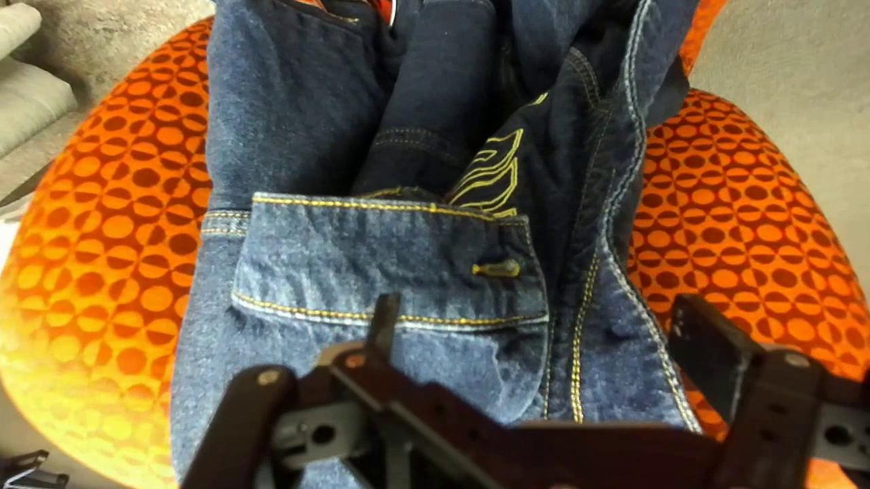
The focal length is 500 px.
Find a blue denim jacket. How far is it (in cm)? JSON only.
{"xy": [493, 243], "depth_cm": 18.7}
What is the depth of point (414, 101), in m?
0.288
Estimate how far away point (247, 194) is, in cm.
23.4
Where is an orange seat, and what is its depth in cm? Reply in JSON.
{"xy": [735, 242], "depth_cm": 29.2}
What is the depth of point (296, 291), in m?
0.182
